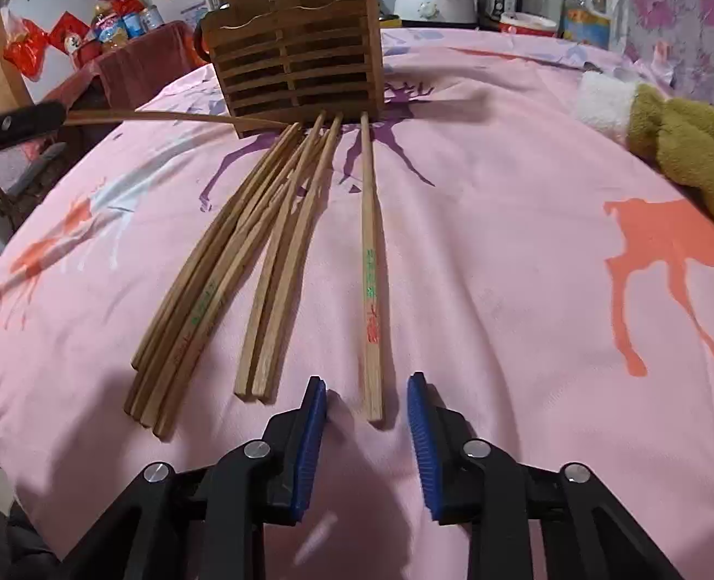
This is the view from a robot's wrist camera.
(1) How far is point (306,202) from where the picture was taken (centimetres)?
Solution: 19.7
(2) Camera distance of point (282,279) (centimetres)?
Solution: 16.2
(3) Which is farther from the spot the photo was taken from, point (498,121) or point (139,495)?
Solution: point (498,121)
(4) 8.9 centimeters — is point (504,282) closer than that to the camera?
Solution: No.
